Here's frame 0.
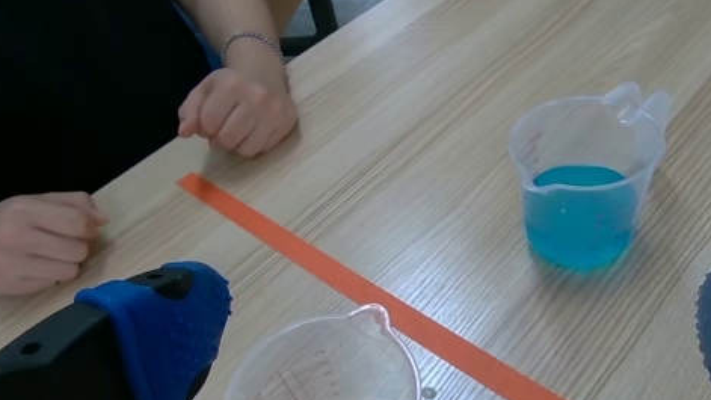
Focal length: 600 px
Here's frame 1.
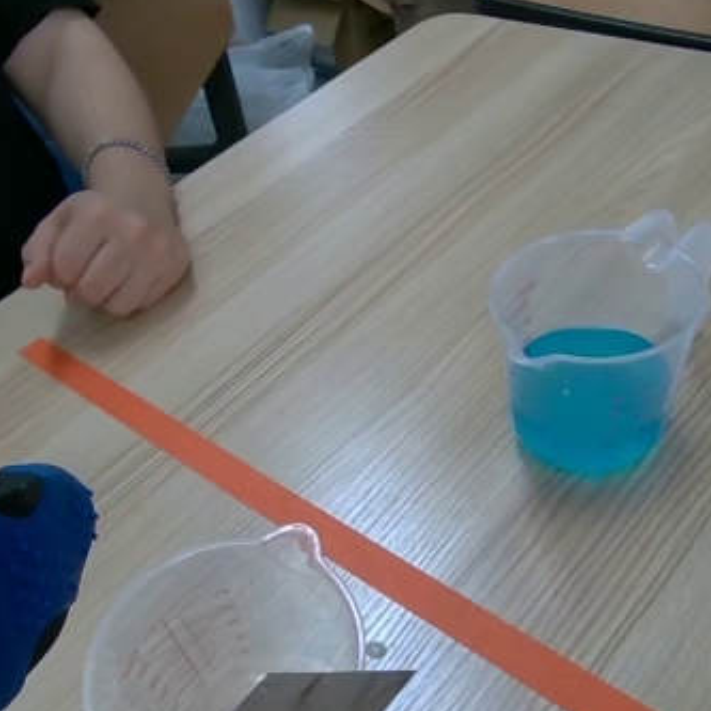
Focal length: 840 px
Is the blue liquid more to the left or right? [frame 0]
right
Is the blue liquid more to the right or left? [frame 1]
right
